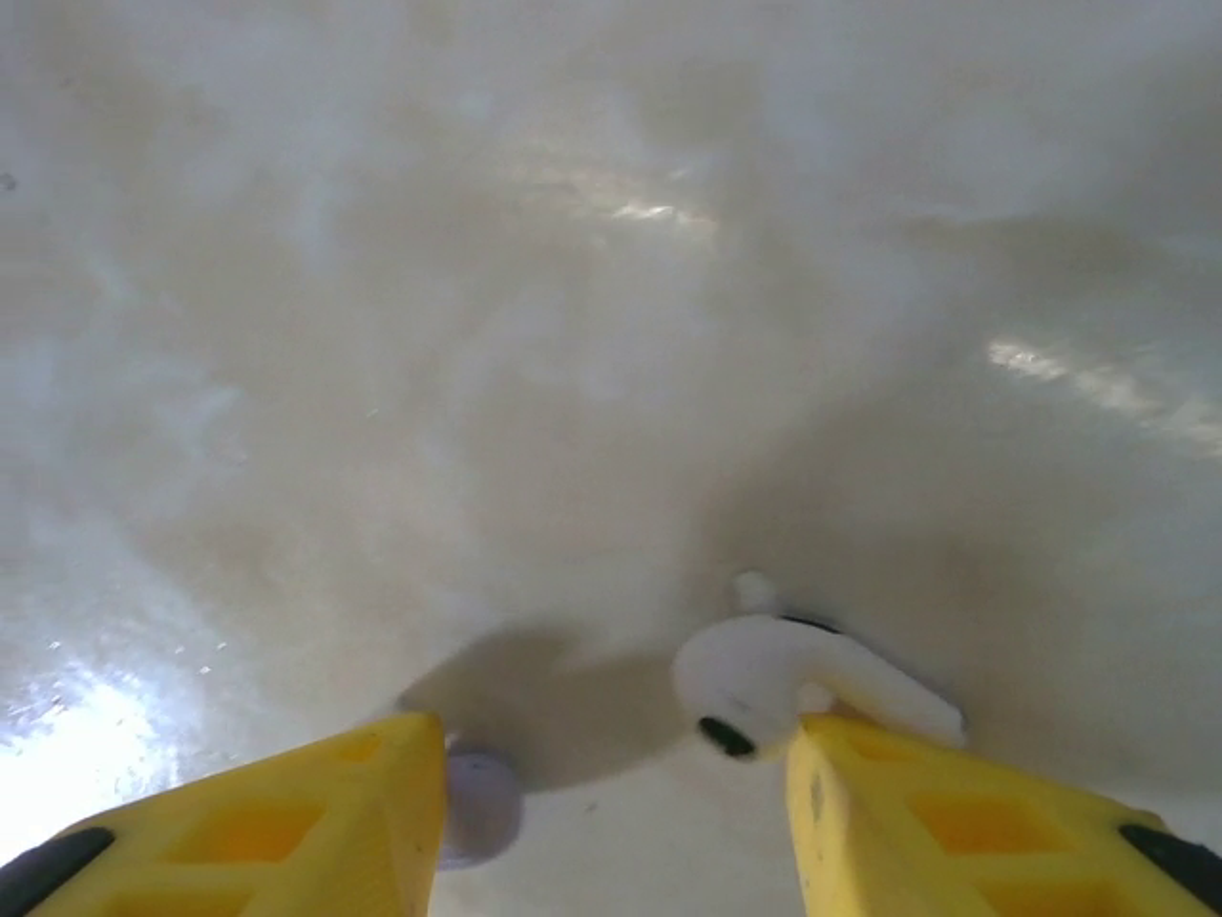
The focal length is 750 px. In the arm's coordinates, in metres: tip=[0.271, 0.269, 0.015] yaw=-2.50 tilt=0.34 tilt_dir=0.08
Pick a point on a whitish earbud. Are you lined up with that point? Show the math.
Whitish earbud: pixel (739, 673)
Spot straight below the gripper: (629, 721)
Gap right in the picture: about 0.014 m
Gap up in the picture: about 0.010 m
Picture right, in the arm's axes = (cos(yaw), sin(yaw)) = (cos(-2.50), sin(-2.50)) = (-0.801, -0.598)
Picture up, in the arm's axes = (-sin(yaw), cos(yaw)) = (0.598, -0.801)
Move = gap right * picture right + gap up * picture up = 0.014 * (-0.801, -0.598) + 0.010 * (0.598, -0.801) = (-0.005, -0.016) m
Goal = tip + move = (0.271, 0.269) + (-0.005, -0.016) = (0.266, 0.253) m
Distance to move = sqrt((-0.005)^2 + (-0.016)^2) = 0.017 m
Lined up (within 0.02 m)? 0.017 < 0.02, so yes
